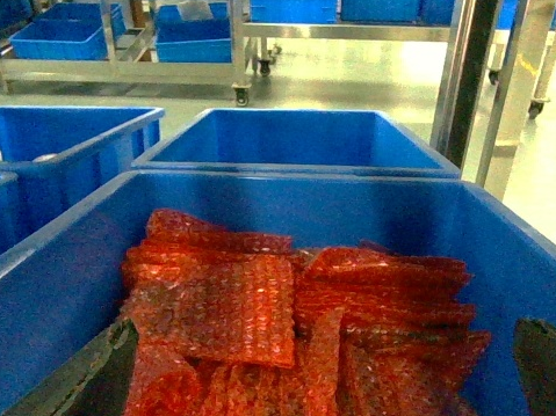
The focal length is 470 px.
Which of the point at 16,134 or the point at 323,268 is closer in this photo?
the point at 323,268

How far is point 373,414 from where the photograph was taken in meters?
0.282

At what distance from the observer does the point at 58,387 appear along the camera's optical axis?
2.95 inches

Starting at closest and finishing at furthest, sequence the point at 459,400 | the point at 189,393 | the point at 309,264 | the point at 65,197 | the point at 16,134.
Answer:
the point at 189,393 < the point at 459,400 < the point at 309,264 < the point at 65,197 < the point at 16,134

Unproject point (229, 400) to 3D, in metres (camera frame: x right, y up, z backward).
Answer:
(-0.029, -0.116, -0.273)

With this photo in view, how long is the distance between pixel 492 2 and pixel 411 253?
0.410 m

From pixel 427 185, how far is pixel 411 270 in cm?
11.5

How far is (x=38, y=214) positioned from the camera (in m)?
0.505

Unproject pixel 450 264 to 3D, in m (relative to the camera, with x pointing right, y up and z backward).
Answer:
(0.147, -0.049, -0.392)

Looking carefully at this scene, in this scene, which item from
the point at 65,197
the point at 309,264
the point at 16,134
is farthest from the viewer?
the point at 16,134

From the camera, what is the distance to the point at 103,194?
398 mm

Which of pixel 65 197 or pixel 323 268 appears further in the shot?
pixel 65 197

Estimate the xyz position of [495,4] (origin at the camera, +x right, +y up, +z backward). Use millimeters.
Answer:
(300, 283, -658)

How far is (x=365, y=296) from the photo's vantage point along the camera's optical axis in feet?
1.228

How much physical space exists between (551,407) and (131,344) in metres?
0.084

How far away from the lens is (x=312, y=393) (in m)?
0.275

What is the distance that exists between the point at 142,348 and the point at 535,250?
269mm

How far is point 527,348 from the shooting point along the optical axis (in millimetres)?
95

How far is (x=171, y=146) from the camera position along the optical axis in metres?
0.608

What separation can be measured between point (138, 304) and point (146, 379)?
107 mm

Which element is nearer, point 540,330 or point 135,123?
point 540,330

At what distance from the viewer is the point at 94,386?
79 millimetres

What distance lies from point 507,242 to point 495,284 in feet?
0.115
